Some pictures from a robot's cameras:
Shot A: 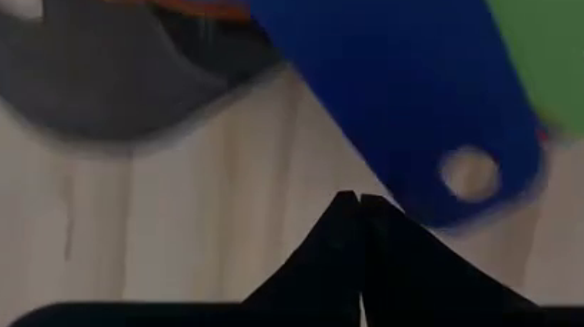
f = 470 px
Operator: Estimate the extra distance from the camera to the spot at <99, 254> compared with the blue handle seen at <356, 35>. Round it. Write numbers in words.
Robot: four inches
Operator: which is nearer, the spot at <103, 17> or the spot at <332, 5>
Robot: the spot at <332, 5>
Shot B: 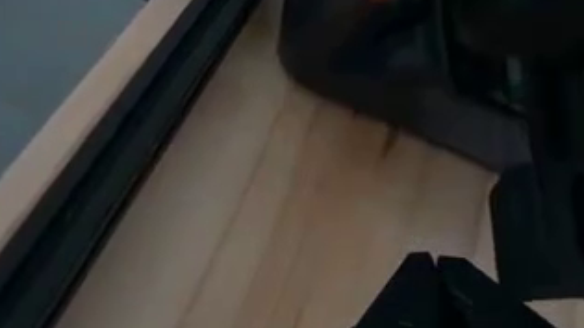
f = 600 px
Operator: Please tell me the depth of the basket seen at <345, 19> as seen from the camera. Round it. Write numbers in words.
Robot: nine inches
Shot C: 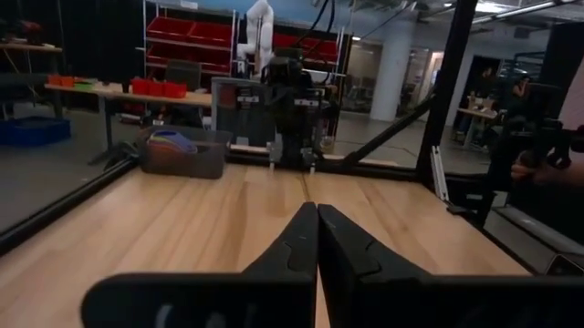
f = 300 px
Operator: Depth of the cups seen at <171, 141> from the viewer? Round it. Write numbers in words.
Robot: twenty-four inches
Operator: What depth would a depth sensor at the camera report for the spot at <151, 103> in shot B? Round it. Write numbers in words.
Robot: nine inches
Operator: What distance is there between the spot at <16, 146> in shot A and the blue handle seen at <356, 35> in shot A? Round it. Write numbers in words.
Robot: six inches
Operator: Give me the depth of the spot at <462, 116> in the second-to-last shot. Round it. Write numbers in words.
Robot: ten inches
